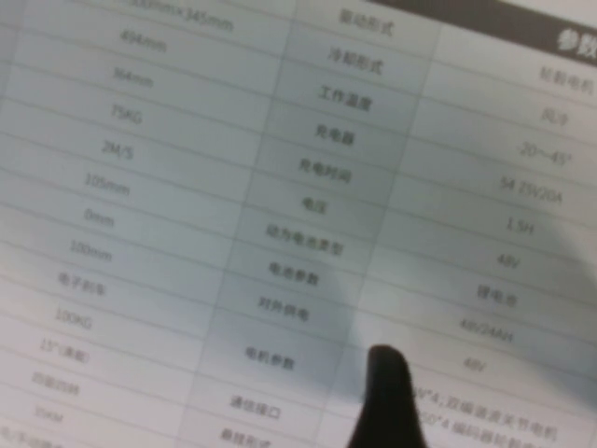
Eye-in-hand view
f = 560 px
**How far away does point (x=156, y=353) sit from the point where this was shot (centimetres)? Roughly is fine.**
13 centimetres

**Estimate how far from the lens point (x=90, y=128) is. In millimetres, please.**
129 millimetres

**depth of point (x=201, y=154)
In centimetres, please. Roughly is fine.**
13 centimetres

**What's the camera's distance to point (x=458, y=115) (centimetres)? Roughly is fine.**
12 centimetres

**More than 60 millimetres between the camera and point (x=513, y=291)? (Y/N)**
Y

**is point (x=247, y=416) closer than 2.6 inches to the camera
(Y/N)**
N

